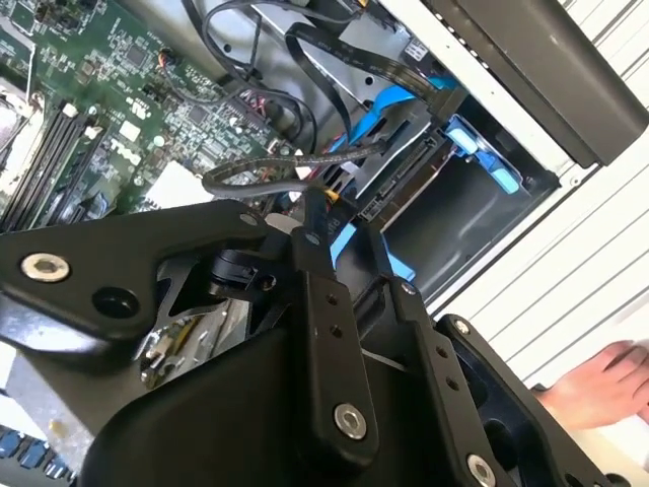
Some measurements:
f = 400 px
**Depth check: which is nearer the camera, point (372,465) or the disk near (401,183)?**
Looking at point (372,465) and the disk near (401,183), what sits nearer the lens is point (372,465).

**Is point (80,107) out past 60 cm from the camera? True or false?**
False.

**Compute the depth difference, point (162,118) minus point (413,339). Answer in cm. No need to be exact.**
The difference in camera distance, point (162,118) minus point (413,339), is 23 cm.

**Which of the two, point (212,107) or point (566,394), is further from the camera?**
Between point (212,107) and point (566,394), the greater distance from the camera belongs to point (566,394).

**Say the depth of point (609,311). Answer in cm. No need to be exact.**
The z-distance from the camera to point (609,311) is 41 cm.

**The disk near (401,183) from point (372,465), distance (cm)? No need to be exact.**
The actual distance between the disk near (401,183) and point (372,465) is close to 16 cm.

